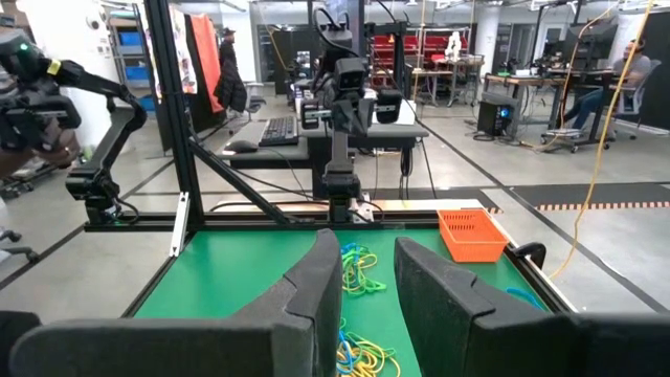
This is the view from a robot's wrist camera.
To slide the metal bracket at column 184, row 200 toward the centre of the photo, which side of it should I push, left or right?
Left
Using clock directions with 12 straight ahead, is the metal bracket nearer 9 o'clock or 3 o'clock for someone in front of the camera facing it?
3 o'clock
